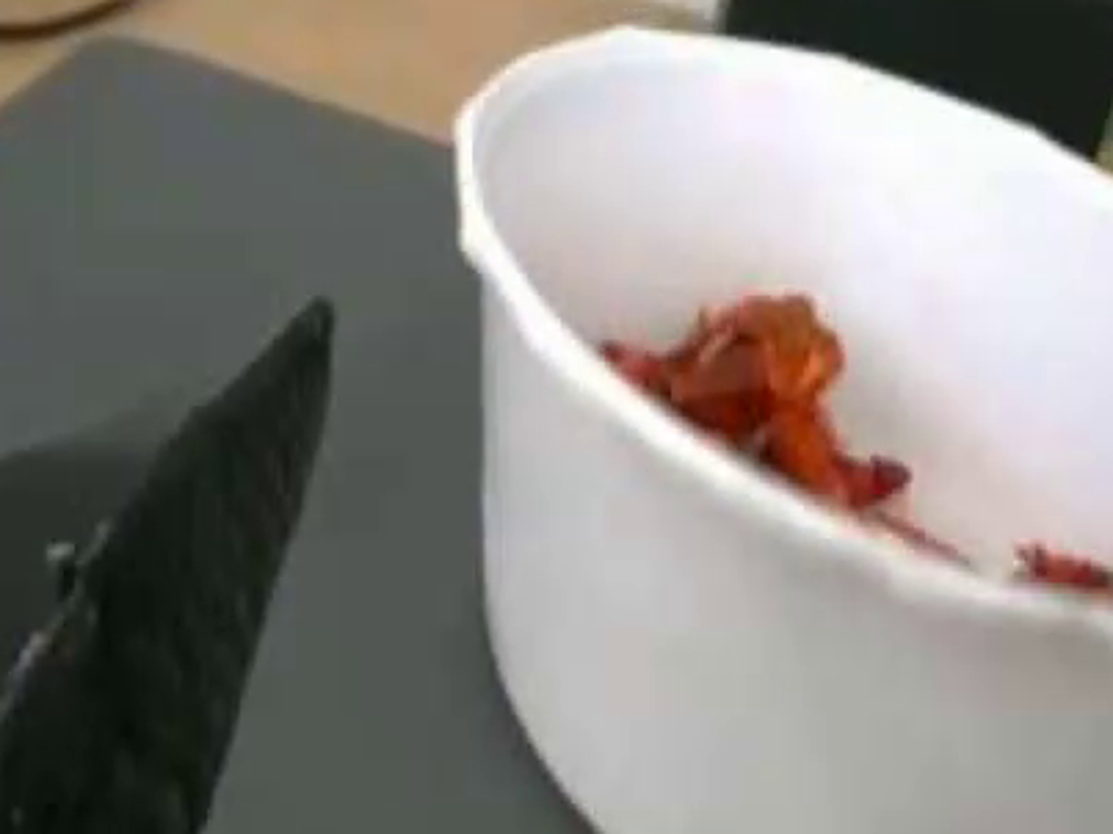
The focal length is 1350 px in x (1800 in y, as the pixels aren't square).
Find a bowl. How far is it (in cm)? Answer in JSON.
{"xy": [876, 603], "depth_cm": 23.9}
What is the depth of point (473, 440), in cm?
40.2
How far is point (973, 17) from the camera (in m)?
0.676
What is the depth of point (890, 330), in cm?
42.8
